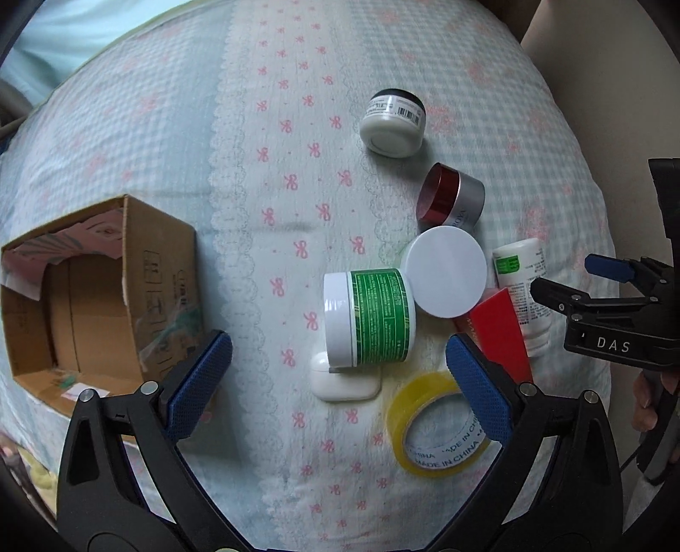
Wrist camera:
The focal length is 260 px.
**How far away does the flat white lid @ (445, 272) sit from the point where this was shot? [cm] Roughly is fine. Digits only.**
18

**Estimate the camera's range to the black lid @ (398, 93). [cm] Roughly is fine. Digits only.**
19

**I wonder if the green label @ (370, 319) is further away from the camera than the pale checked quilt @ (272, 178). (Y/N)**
N

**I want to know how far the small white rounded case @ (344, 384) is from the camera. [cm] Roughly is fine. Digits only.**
20

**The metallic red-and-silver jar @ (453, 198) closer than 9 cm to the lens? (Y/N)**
N

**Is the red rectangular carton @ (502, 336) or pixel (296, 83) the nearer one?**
red rectangular carton @ (502, 336)

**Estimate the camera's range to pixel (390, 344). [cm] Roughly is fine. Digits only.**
16

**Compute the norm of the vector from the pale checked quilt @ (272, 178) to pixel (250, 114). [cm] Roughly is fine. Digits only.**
8

